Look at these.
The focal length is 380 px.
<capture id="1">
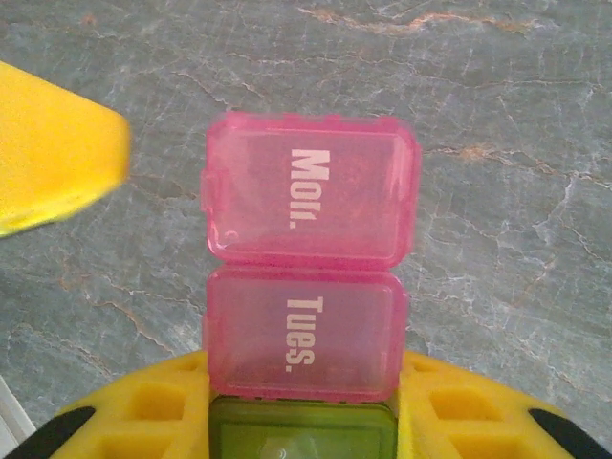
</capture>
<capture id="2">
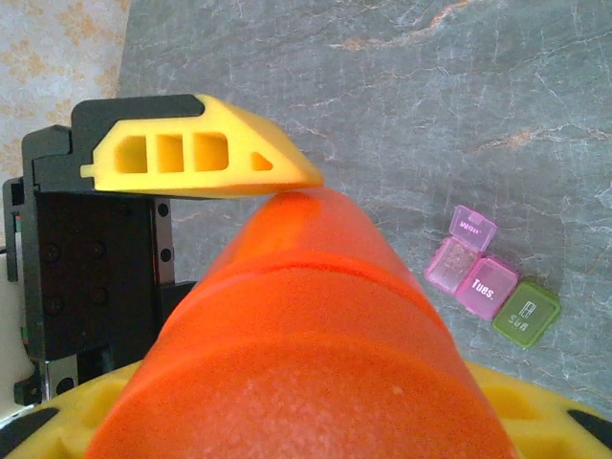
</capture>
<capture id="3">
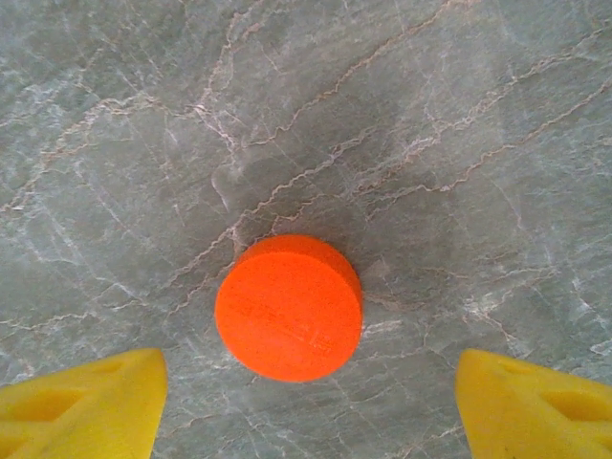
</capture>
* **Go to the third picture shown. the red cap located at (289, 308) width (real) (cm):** 4.9
